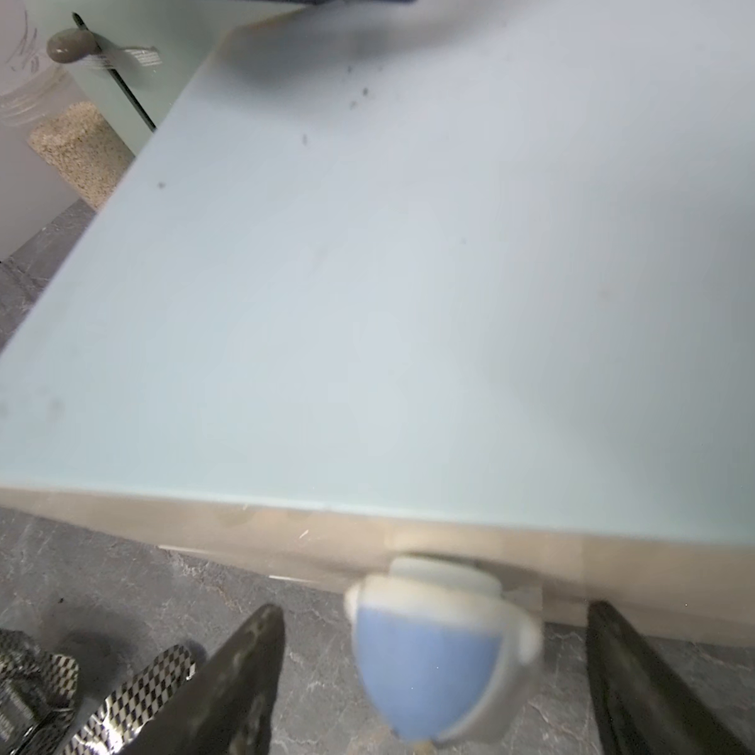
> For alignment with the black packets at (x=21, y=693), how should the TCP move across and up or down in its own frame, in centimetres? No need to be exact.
Left: 19 cm and down: 12 cm
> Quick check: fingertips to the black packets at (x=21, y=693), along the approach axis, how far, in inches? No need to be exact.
2 in
